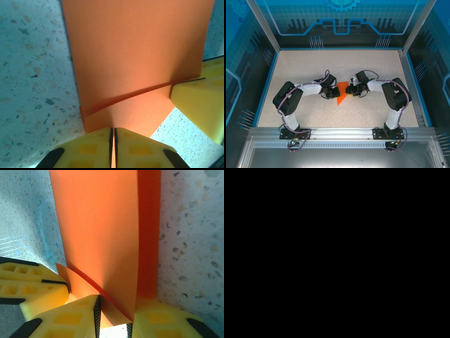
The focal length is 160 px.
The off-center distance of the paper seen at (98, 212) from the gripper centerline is 0.8 centimeters left.
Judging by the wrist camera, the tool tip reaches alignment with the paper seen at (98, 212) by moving up.
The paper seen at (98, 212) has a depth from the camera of 8.7 centimeters.
